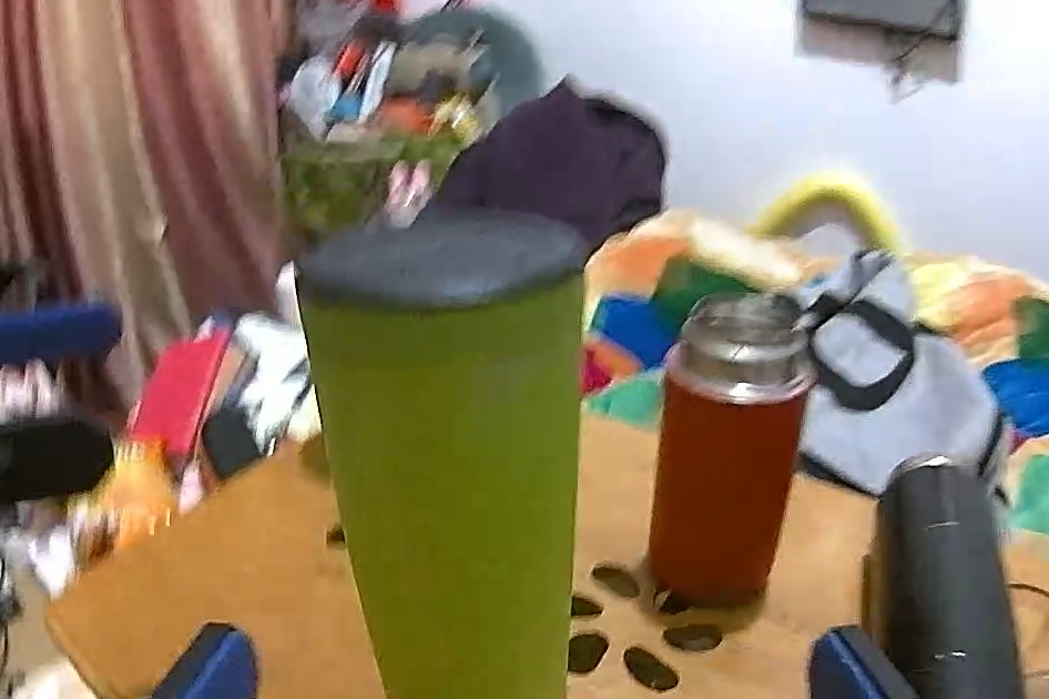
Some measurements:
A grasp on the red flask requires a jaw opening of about 58 millimetres.
